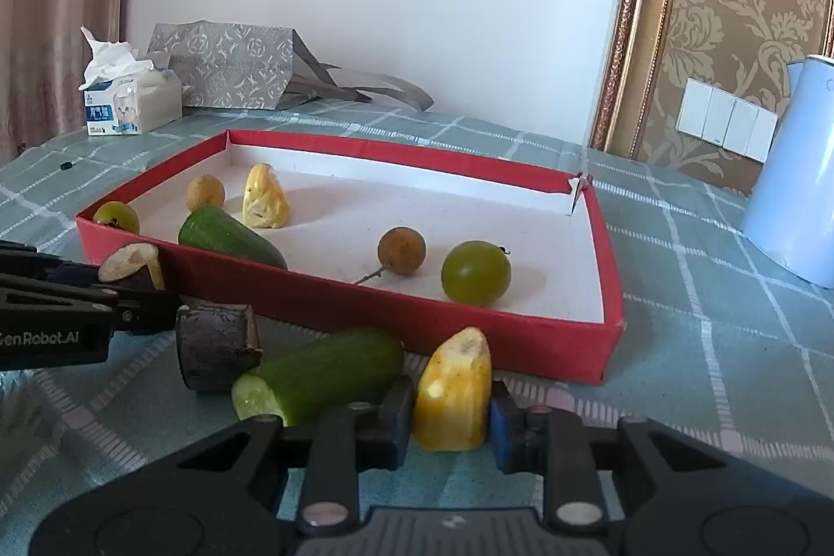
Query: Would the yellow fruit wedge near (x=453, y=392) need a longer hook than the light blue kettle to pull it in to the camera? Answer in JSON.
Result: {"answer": "no"}
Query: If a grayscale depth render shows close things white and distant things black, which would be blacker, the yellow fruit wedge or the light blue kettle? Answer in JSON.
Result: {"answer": "the light blue kettle"}
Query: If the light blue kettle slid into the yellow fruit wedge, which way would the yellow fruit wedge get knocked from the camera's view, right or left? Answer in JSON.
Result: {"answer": "left"}
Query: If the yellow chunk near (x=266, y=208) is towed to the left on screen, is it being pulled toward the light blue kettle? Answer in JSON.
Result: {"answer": "no"}
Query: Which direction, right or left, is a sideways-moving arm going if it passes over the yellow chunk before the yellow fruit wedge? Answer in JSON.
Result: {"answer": "right"}
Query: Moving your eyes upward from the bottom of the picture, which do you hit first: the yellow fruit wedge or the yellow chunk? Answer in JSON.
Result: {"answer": "the yellow fruit wedge"}
